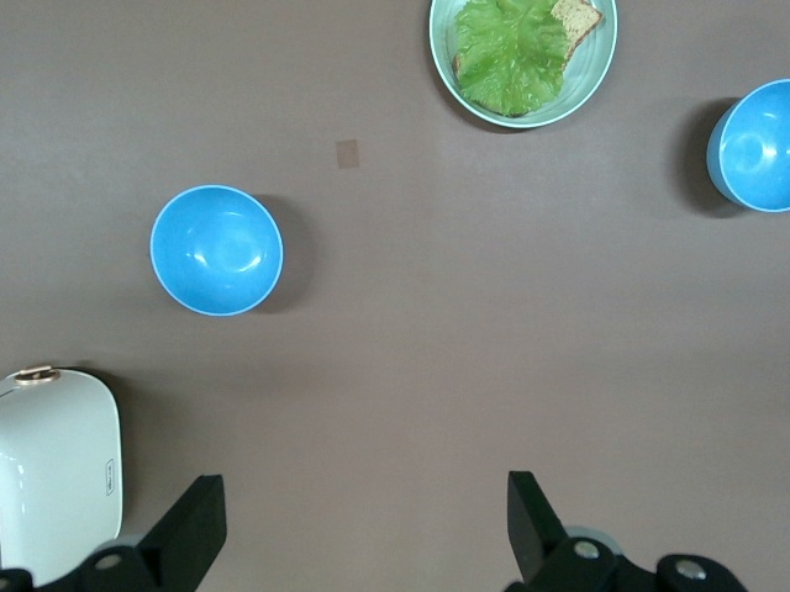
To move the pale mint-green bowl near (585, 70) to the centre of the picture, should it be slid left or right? Left.
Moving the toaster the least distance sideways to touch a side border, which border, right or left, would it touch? Left.
